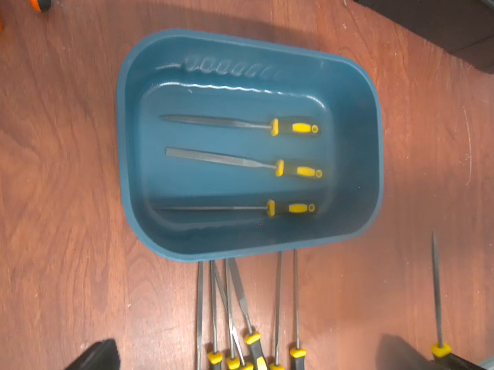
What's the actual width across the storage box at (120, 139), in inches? 6.6 inches.
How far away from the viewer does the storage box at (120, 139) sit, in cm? 19.8 centimeters.
